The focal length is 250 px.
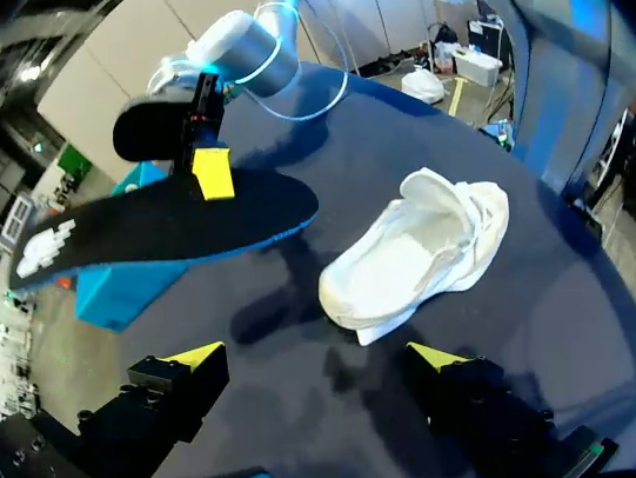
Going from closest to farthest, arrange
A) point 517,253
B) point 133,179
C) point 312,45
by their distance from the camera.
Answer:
point 517,253 < point 133,179 < point 312,45

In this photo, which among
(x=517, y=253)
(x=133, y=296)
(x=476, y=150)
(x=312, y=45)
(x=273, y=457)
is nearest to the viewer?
(x=273, y=457)

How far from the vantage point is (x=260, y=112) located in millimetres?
691

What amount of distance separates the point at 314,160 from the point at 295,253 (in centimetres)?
20.8

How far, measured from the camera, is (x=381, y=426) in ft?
0.760

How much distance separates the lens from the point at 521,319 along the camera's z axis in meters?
0.231

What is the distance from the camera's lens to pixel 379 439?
22.3 centimetres

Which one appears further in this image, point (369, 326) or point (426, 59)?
point (426, 59)

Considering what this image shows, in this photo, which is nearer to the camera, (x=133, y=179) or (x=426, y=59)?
(x=133, y=179)

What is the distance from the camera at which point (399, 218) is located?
25.9 centimetres

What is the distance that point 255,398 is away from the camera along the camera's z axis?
0.970ft

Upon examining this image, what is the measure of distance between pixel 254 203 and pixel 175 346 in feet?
1.260

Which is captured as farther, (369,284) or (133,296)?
(133,296)

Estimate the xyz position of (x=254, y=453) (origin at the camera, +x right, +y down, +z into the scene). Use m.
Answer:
(-0.092, 0.307, 0.250)

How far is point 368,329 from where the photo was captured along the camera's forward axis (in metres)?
0.280

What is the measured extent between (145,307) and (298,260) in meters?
0.391

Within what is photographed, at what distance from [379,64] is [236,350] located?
262.9 centimetres

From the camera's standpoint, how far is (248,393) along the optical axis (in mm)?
302

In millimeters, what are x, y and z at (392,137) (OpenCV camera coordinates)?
(148, -205, 454)

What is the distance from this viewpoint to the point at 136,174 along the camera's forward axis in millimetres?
547

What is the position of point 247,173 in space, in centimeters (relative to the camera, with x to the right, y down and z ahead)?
(-5.7, -5.4, 19.3)

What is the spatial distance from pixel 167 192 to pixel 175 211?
2.2 centimetres

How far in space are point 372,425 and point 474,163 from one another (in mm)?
440
